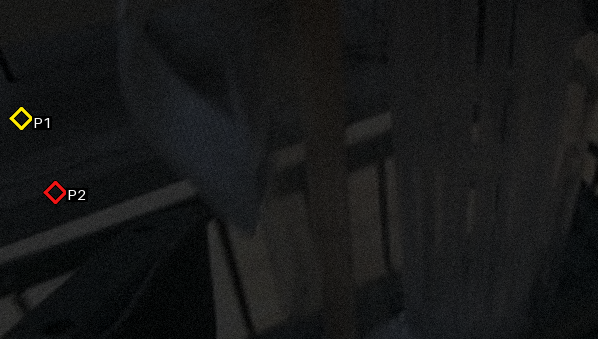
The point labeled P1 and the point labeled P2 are 1.3 ft apart.
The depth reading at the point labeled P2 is 4.9 ft.
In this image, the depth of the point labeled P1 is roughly 5.9 ft.
